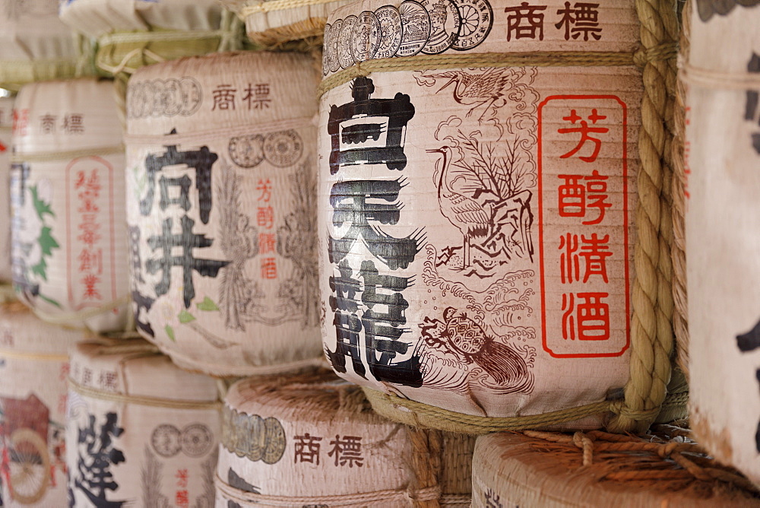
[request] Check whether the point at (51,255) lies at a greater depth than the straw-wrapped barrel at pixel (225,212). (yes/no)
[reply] yes
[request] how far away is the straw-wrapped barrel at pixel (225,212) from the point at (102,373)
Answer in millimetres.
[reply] roughly 482 mm
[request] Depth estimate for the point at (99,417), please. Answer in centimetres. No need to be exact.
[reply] Roughly 219 cm from the viewpoint.
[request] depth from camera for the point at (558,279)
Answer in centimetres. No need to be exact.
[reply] I'd say 148 cm.
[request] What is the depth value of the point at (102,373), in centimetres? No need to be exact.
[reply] Estimated at 220 cm.
